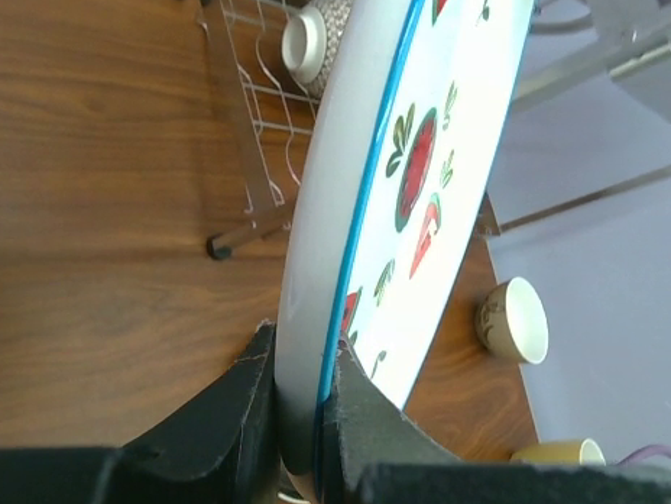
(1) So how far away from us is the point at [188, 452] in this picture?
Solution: Approximately 7.1 centimeters.
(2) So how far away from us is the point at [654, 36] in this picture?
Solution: Approximately 26.1 centimeters.
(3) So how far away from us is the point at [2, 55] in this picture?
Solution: Approximately 40.5 centimeters.
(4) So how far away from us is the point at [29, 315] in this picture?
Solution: Approximately 37.4 centimeters.
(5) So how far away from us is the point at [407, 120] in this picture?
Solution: Approximately 15.4 centimeters.
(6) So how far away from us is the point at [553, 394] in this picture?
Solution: Approximately 85.9 centimeters.
